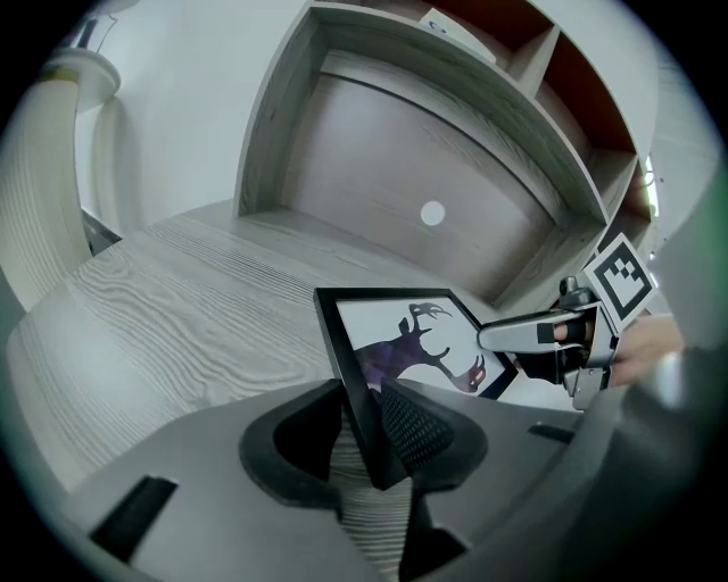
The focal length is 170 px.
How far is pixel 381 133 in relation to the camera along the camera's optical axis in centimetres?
24.5

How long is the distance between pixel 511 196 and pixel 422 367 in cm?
40.5

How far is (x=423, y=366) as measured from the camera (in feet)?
0.432

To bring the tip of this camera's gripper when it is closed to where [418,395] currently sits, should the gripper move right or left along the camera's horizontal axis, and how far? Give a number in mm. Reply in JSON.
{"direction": "right", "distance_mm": 22}

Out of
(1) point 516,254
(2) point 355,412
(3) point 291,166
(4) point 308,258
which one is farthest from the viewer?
(1) point 516,254

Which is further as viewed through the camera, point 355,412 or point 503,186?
point 503,186

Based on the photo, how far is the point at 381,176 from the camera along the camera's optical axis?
0.956 feet

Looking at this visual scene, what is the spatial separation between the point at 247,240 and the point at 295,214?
0.526 ft

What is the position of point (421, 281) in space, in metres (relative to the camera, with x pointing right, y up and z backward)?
(0.108, 0.019, -0.313)

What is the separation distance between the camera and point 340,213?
33.9 cm

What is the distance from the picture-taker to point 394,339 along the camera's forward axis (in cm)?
14.0

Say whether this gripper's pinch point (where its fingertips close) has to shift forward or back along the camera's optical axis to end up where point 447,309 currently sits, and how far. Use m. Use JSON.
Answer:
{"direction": "forward", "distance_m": 0.080}

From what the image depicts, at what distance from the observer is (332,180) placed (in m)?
0.301

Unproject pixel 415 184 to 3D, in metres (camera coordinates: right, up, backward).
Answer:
(0.100, 0.207, -0.294)

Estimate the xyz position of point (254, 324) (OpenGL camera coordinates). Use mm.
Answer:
(-82, -25, -114)

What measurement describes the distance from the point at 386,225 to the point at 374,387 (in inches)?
12.40

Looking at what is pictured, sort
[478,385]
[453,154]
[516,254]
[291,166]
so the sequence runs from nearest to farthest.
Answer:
[478,385] < [453,154] < [291,166] < [516,254]

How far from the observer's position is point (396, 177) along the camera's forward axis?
0.290 metres

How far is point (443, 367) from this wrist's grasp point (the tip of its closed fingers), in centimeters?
6.6

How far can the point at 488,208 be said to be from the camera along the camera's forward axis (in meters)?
0.298

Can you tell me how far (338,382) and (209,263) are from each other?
164mm

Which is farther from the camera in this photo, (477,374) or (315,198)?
(315,198)

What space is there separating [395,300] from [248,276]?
0.476ft

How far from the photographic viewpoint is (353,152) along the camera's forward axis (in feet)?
0.883

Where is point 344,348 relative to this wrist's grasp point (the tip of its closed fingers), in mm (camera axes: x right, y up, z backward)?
(-23, 11, -12)

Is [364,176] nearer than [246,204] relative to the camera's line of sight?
No

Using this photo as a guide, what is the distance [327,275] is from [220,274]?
0.113 metres
